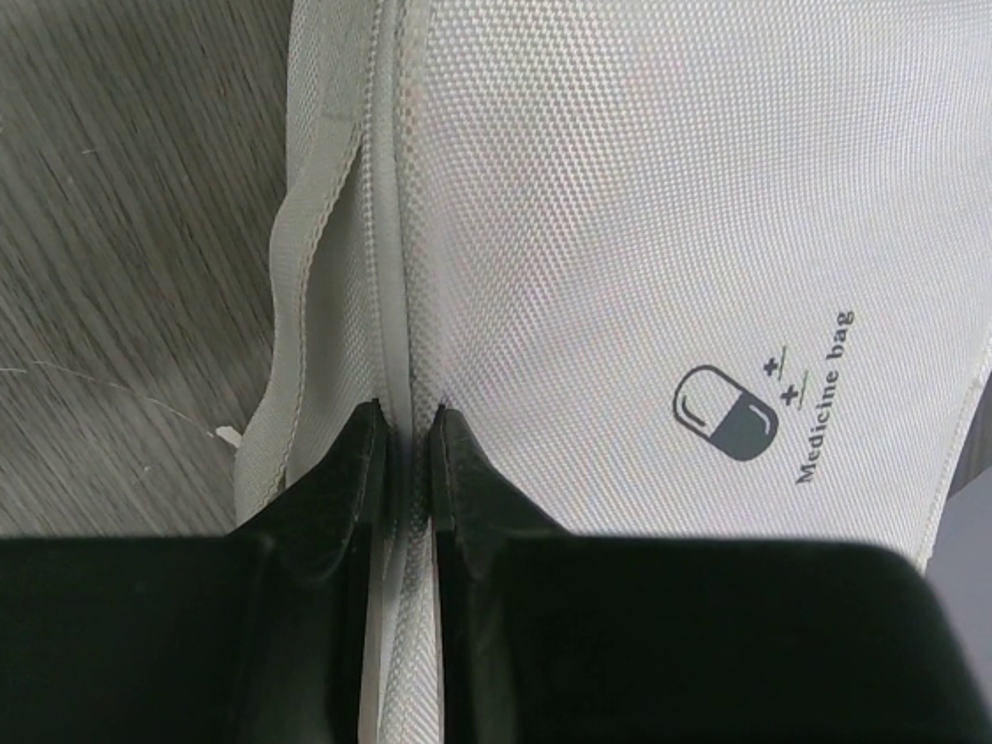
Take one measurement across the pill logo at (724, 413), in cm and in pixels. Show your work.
True size: about 1.6 cm
Edge pixels: (706, 440), (743, 388)
Apparent size = sqrt((743 - 706)^2 + (440 - 388)^2) = 64 px
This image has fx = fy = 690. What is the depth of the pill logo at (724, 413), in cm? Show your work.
Distance = focal length * true size / apparent size = 690 * 1.6 / 64 = 17.2 cm
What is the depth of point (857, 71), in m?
0.15
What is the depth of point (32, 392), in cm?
18.3
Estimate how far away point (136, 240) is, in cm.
18.3
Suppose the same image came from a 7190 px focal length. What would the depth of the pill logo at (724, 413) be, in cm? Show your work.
Distance = focal length * true size / apparent size = 7190 * 1.6 / 64 = 179.8 cm
